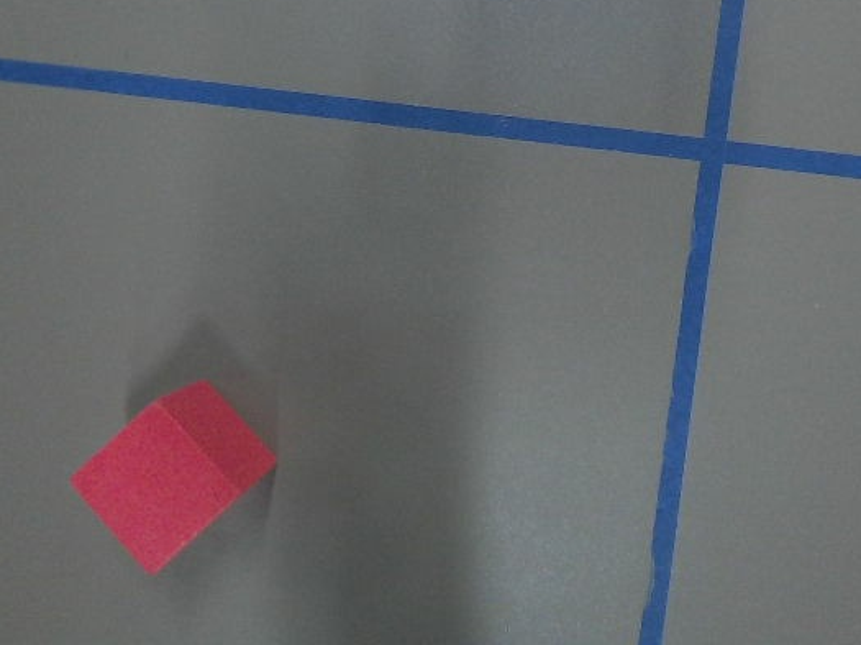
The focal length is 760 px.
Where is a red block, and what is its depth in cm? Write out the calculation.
Pixel: (187, 457)
Opposite edges: (130, 424), (214, 517)
Size in the image = √((214 − 130)² + (517 − 424)²) = 125 px
Real size ≈ 5.0 cm
Distance from the camera = focal length × real size / size in the image = 760 × 5.0 / 125 = 30.4 cm
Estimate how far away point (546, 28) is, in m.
0.337
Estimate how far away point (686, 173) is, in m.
0.335
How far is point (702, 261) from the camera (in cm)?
33.6
